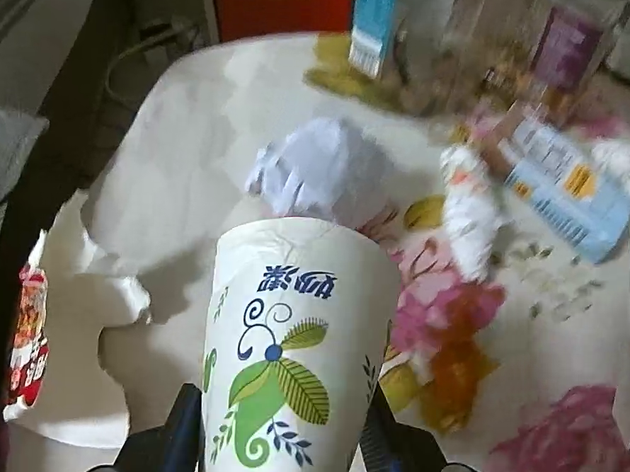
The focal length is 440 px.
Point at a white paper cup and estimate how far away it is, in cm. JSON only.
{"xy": [306, 294], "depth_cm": 9.1}
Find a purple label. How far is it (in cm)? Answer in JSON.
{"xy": [570, 38], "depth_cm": 23.9}
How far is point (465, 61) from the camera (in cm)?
32.8
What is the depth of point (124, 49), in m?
0.792
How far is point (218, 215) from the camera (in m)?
0.290
